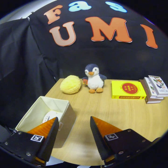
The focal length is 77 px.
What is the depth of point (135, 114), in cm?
30.3
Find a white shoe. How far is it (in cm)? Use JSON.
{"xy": [50, 115], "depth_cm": 41.2}
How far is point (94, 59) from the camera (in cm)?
67.9
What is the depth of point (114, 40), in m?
0.448
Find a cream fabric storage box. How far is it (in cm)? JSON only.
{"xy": [63, 117], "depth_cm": 27.1}
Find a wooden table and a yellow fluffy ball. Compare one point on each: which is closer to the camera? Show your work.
Wooden table: at (122, 114), depth ≈ 34.4 cm
Yellow fluffy ball: at (71, 84), depth ≈ 54.8 cm
Comparison: 34.4 < 54.8
Closer: wooden table
